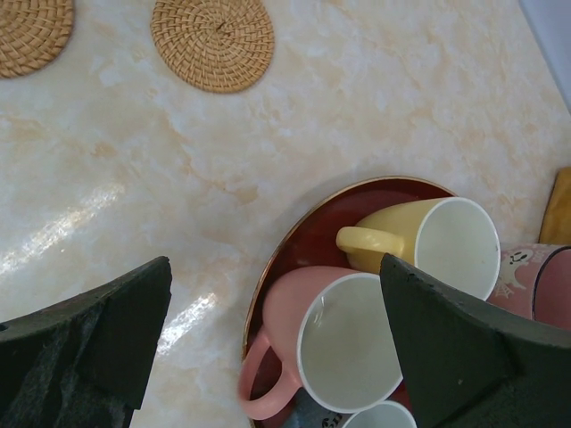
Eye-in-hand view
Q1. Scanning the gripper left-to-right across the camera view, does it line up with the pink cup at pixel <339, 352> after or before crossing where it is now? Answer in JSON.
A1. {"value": "after"}

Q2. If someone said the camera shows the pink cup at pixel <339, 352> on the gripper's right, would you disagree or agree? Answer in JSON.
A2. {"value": "agree"}

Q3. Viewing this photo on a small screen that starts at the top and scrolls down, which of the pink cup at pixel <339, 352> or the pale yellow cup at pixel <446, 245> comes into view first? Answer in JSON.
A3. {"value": "the pale yellow cup"}

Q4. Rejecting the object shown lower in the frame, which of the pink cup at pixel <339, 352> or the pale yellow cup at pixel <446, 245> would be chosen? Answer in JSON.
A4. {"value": "the pale yellow cup"}

